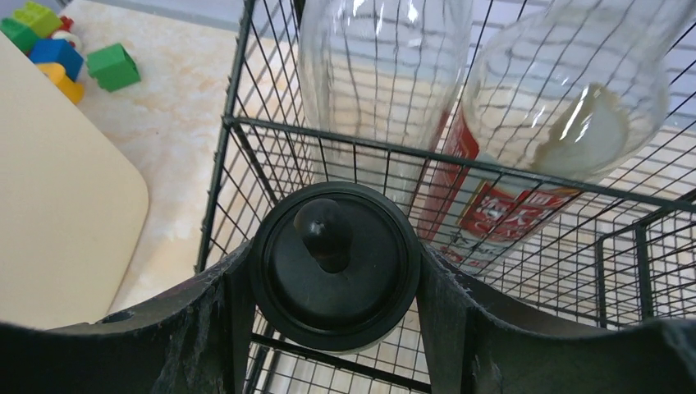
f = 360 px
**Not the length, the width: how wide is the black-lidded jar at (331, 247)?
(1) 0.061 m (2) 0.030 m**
(1)

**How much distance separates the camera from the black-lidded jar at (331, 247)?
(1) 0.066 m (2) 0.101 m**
(2)

